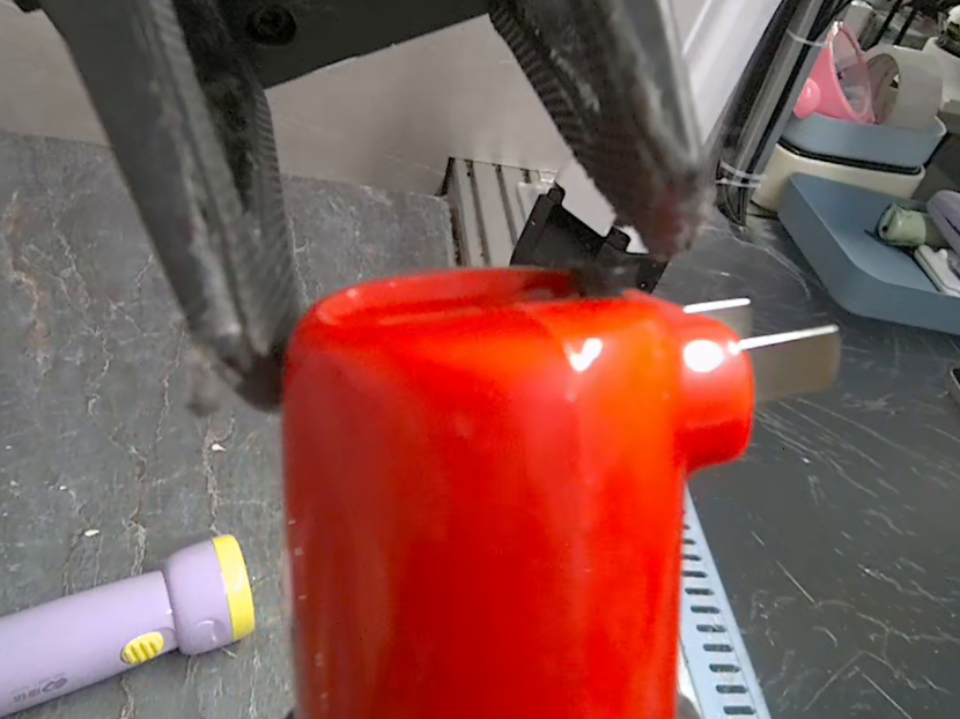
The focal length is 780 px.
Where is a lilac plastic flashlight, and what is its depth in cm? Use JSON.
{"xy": [15, 660], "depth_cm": 32.0}
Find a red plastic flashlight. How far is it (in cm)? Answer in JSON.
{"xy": [501, 415], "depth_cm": 5.7}
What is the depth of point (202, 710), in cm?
35.0
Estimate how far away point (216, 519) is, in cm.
42.2
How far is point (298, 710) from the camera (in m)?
0.069
